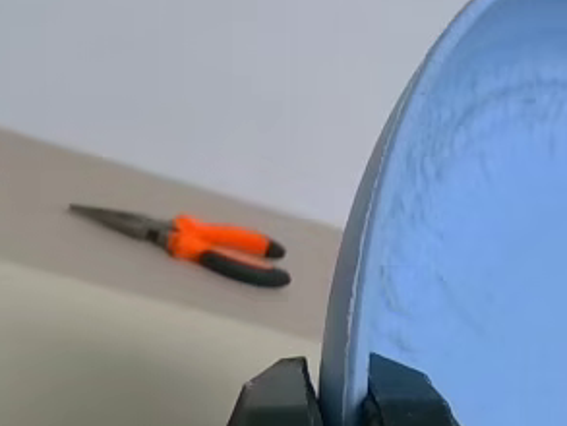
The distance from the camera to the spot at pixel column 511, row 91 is 15 cm.
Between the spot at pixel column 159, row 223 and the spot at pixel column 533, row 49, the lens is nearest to the spot at pixel column 533, row 49.
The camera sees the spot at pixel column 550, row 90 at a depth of 16 cm.
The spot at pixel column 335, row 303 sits 9 cm from the camera.
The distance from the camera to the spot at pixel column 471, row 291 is 13 cm.
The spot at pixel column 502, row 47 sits 15 cm from the camera.
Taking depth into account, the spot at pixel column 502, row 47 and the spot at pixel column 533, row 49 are 1 cm apart.
